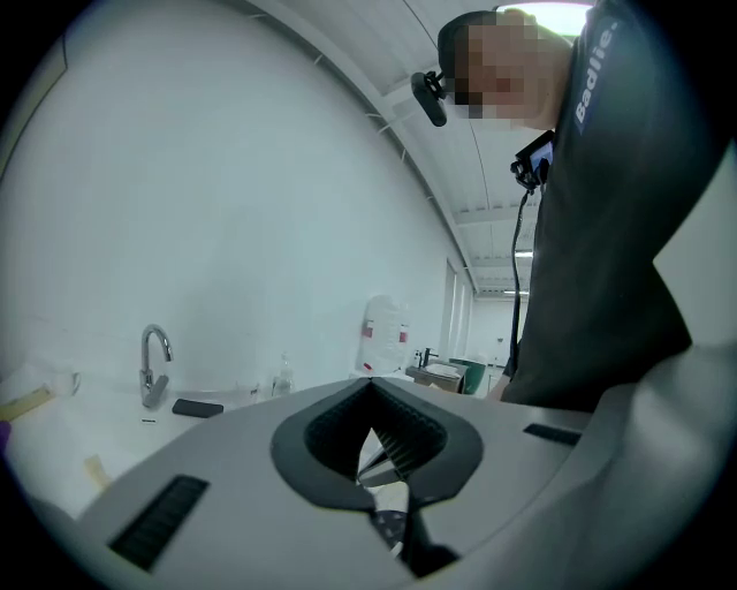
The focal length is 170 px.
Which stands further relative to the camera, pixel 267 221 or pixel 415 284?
pixel 415 284

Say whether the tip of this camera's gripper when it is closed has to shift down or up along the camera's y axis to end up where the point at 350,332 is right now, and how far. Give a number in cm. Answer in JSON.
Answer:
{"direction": "down", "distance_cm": 15.3}

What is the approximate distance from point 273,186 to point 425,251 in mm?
1649

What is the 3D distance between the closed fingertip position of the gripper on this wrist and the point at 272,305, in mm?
637

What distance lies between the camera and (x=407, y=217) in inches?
60.21

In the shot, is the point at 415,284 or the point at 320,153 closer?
the point at 320,153

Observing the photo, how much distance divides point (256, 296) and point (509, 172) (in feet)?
8.889

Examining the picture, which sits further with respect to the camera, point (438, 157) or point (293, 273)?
point (438, 157)

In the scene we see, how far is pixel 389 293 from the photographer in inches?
50.72

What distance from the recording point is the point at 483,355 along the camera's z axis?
378.5 cm

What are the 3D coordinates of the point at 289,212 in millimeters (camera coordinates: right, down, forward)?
(-336, -354, 655)

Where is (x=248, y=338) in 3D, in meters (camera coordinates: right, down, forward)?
(-0.435, 0.151, 0.542)

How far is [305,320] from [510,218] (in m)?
2.911

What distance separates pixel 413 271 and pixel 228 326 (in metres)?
1.491

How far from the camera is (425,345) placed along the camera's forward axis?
1.935m

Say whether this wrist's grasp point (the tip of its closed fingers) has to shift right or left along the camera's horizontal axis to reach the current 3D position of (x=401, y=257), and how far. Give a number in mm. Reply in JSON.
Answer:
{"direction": "right", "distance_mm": 263}

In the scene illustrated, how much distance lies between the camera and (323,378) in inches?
32.13

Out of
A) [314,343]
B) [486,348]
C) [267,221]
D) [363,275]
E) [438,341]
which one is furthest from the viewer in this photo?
[486,348]

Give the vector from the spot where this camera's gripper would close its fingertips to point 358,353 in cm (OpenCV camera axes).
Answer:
(-7.2, 29.5, 91.9)

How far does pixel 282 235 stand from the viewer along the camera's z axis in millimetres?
640

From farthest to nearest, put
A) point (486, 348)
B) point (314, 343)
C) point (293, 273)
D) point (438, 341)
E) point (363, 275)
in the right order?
1. point (486, 348)
2. point (438, 341)
3. point (363, 275)
4. point (314, 343)
5. point (293, 273)

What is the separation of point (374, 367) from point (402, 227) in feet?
3.809

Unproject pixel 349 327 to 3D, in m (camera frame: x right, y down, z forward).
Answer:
(-0.111, 0.178, 0.961)

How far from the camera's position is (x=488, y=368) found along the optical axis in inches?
143.39

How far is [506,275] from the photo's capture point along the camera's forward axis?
367.2 cm

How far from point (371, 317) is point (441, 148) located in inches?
76.55

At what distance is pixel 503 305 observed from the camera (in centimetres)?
373.4
